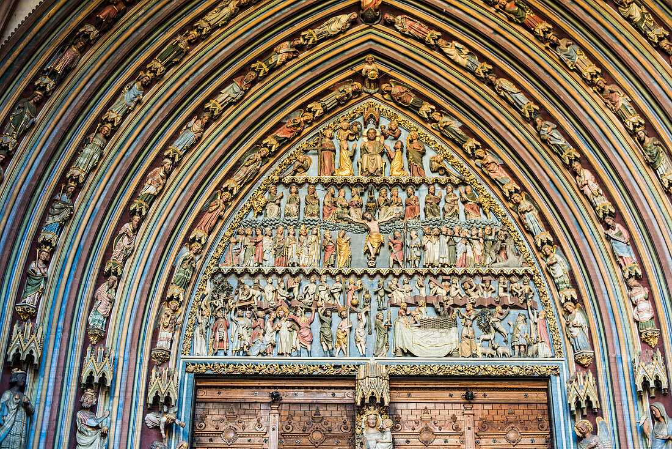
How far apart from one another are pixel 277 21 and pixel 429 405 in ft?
19.3

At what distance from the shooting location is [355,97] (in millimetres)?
13172

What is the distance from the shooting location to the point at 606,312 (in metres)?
11.5

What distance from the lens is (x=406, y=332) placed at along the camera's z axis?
11641 mm

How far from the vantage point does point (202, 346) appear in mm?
11555

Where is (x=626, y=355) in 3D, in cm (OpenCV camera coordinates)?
(384, 173, 1118)

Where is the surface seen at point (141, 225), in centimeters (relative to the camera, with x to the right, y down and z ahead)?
(-270, 1, 1173)

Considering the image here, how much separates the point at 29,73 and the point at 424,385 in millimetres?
6539

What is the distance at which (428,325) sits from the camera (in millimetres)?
11711

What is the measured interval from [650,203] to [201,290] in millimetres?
6269

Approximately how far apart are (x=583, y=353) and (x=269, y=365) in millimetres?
4224

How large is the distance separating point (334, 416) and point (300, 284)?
188cm

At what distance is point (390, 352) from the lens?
1159cm

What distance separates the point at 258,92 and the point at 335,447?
206 inches

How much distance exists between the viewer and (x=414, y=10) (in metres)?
12.6

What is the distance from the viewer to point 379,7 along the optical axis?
1276 cm

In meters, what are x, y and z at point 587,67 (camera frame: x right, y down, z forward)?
(3.50, -2.18, 11.80)

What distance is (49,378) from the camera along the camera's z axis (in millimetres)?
10414
